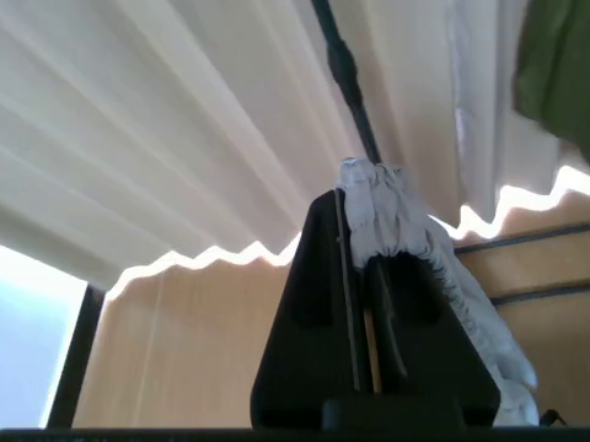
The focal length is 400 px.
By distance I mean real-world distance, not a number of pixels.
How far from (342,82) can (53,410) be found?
1434mm

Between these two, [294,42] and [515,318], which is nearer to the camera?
[294,42]

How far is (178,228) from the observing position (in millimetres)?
1298

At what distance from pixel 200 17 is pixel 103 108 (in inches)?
12.77

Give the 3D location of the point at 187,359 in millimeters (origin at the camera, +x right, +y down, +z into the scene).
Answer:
(-355, 459, 1338)

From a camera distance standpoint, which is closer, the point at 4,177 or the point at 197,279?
the point at 4,177

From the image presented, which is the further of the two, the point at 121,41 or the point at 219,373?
the point at 219,373

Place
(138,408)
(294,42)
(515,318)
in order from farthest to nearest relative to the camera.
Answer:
(138,408)
(515,318)
(294,42)

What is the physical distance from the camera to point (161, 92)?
0.835m

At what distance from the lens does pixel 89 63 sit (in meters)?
0.771

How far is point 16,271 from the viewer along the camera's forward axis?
132.7 cm

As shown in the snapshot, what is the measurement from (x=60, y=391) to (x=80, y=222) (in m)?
0.609

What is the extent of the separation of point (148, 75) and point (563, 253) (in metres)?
1.119

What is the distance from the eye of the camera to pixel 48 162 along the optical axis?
3.347 ft

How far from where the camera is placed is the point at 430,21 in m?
0.661

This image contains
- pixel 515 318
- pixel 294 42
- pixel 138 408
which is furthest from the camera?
pixel 138 408

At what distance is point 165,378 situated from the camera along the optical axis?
1.338 meters

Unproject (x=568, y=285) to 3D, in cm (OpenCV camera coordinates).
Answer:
(72.6, 17.1, 100.2)

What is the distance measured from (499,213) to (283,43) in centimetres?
79.0

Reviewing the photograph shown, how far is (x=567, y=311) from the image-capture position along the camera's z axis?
0.971 m

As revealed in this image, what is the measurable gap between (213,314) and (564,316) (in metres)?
1.059

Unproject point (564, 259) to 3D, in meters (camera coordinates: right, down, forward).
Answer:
(0.735, 0.105, 1.030)

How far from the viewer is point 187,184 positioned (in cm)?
110.0
